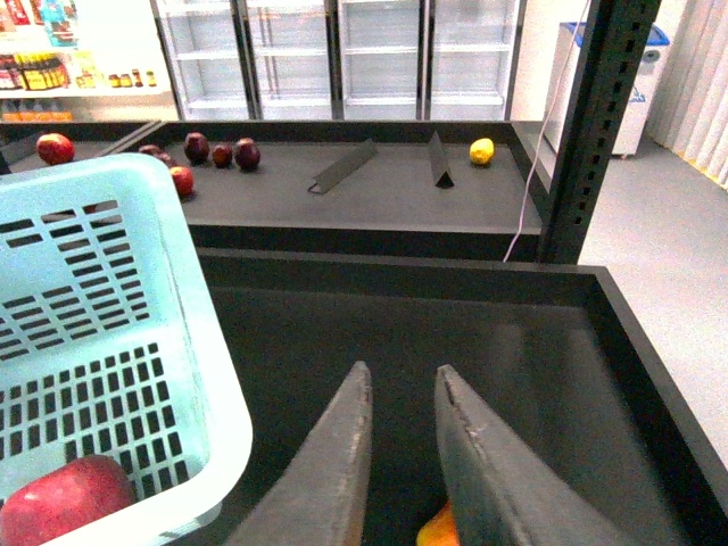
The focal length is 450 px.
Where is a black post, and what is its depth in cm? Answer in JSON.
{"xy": [620, 23], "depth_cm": 57.2}
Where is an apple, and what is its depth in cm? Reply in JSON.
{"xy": [54, 148], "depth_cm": 136.0}
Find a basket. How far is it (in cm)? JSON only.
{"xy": [117, 369], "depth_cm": 43.1}
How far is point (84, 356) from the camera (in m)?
0.44
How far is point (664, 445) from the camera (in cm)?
51.8
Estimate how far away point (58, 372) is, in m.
0.43
